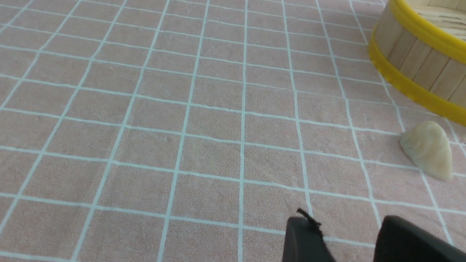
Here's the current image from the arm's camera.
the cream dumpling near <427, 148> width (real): 0.033 m
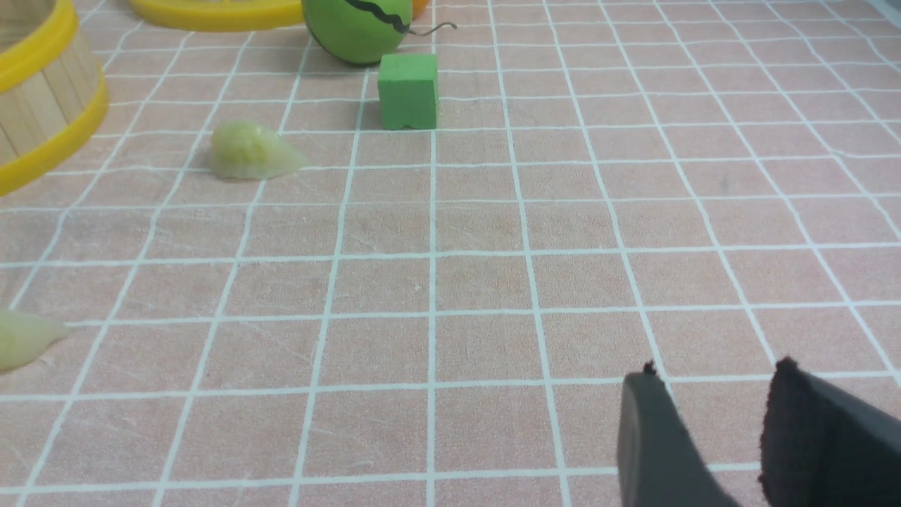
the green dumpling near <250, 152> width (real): 0.032 m
